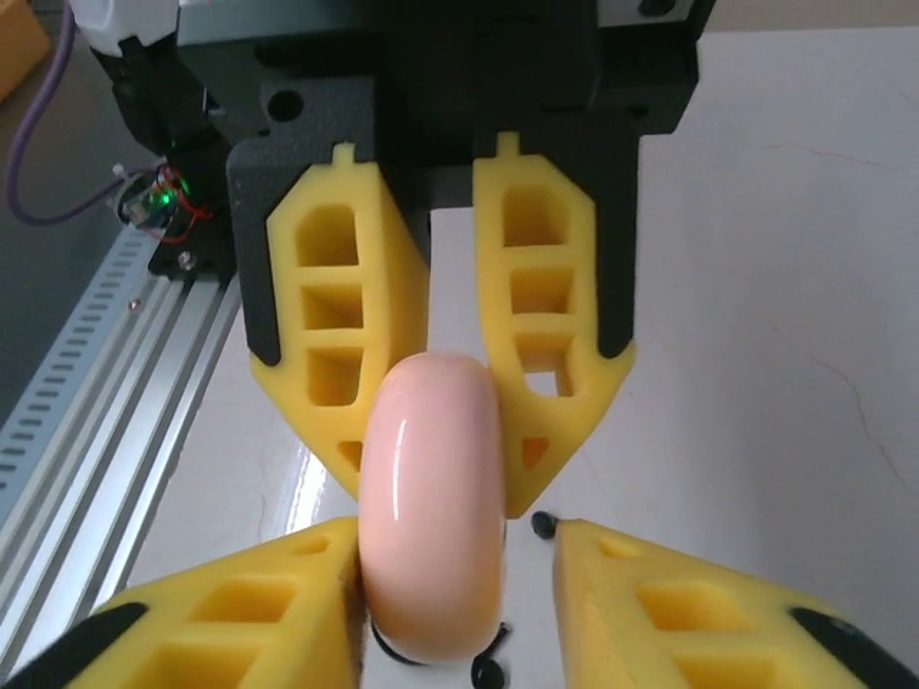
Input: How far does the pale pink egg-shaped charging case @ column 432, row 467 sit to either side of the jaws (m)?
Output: I'd say 0.004m to the left.
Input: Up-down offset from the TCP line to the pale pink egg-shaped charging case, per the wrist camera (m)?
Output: Estimate: 0.024m up.
